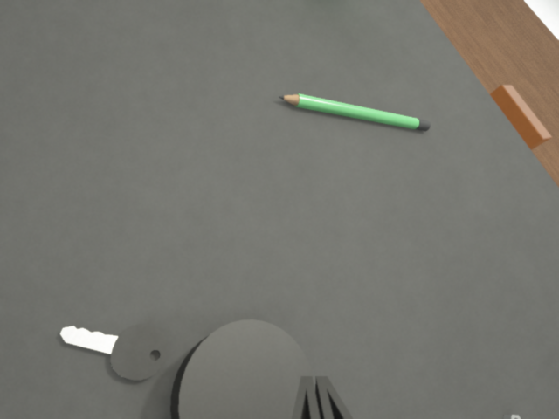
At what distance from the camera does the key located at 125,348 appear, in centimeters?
I'd estimate 13.5 cm.
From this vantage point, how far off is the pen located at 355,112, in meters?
The pen located at 355,112 sits about 0.262 m away.
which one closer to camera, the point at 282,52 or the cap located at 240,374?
the cap located at 240,374
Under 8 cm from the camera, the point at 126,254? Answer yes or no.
no
